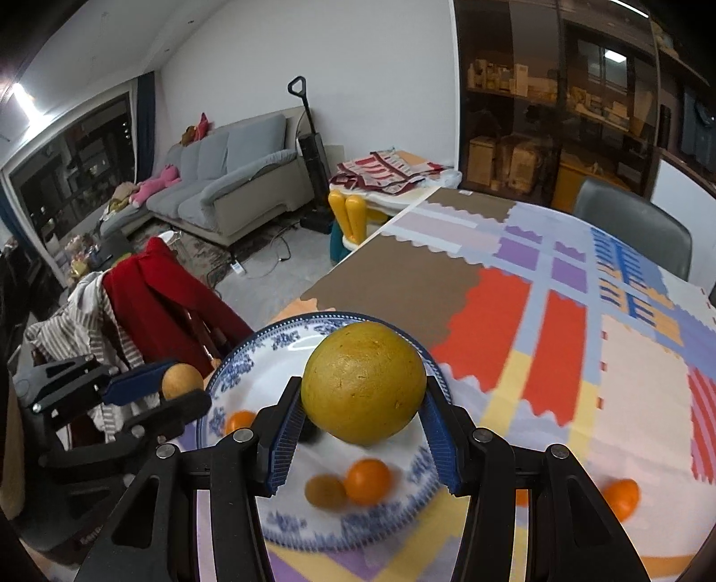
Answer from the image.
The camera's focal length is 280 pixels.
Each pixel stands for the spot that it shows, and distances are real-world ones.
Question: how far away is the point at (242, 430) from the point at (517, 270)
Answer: About 0.367 m.

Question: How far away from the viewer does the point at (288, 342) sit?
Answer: About 0.265 m from the camera.

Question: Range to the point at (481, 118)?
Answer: Close to 0.916 m.

